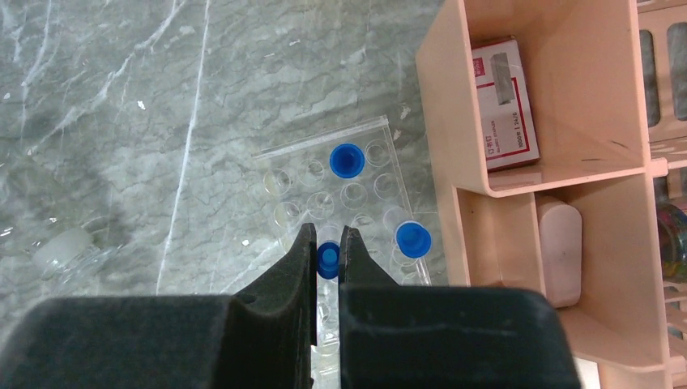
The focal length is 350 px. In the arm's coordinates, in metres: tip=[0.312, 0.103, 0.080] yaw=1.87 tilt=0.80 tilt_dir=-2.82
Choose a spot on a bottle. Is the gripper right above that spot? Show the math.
Bottle: at (27, 239)
Going straight down, the gripper lands at: (343, 214)
Offset right in the image ≈ -0.206 m
Offset up in the image ≈ -0.018 m
Image right, in the arm's axes = (cos(yaw), sin(yaw)) = (cos(1.87), sin(1.87)) = (-0.295, 0.956)
Image up, in the arm's axes = (-sin(yaw), cos(yaw)) = (-0.956, -0.295)
Move = offset right · image right + offset up · image up = -0.206 · (-0.295, 0.956) + (-0.018) · (-0.956, -0.295) = (0.078, -0.192) m
New position = tip + move = (0.312, 0.103) + (0.078, -0.192) = (0.390, -0.089) m
Distance to move = √(0.078² + (-0.192)²) = 0.207 m
Lined up (within 0.02 m)? 0.207 ≥ 0.02, so no
